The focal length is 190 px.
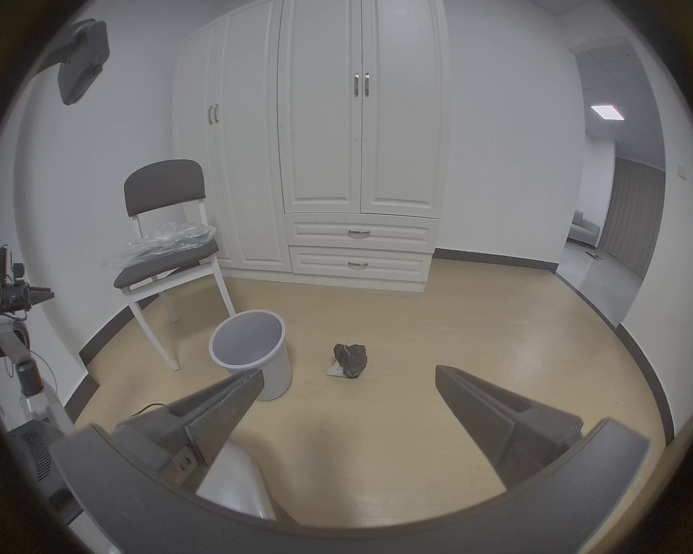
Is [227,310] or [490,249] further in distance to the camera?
[490,249]

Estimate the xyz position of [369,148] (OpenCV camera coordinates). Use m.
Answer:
(0.100, -0.572, 0.730)

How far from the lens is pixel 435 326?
83.0 cm

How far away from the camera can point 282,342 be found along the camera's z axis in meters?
0.47

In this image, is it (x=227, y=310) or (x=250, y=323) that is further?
(x=227, y=310)

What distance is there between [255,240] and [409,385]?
107.9 cm

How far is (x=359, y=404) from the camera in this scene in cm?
53.1

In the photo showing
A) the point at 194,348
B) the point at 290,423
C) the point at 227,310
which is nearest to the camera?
the point at 290,423

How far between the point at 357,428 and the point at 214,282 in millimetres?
1269

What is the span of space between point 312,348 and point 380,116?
1.03 metres

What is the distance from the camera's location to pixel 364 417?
1.621ft

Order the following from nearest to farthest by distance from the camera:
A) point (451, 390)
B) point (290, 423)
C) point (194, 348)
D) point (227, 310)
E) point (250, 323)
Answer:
1. point (451, 390)
2. point (290, 423)
3. point (250, 323)
4. point (194, 348)
5. point (227, 310)

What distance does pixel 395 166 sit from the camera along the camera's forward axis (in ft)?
2.47

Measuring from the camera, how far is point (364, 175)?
0.80 metres

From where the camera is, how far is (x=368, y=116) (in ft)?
2.15

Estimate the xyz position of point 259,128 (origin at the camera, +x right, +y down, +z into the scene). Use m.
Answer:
(-0.429, -0.731, 0.715)

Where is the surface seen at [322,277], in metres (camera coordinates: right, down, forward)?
(-0.147, 0.001, 1.120)

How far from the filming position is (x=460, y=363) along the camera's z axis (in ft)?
2.11

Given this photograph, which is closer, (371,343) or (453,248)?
(371,343)

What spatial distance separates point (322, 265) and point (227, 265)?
0.71 metres

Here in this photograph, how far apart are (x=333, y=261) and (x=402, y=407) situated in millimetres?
774

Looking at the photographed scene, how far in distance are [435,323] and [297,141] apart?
1.09m

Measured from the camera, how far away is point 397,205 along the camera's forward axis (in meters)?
0.84
